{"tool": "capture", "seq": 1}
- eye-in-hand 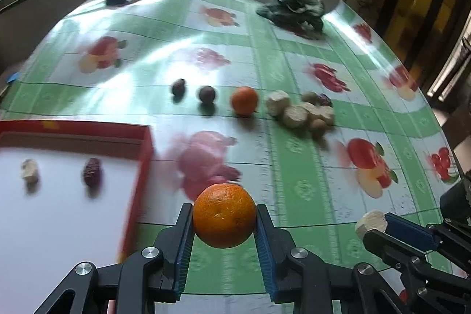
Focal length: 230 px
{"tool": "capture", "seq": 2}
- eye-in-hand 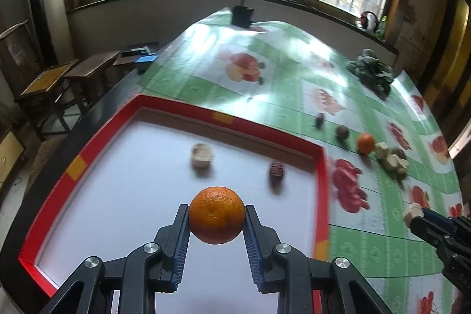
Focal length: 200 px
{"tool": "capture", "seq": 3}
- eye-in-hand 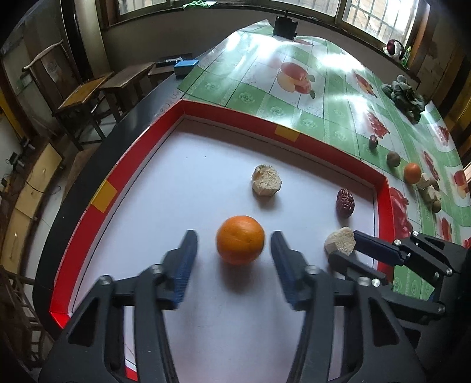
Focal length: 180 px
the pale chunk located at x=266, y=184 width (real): 2.6 cm
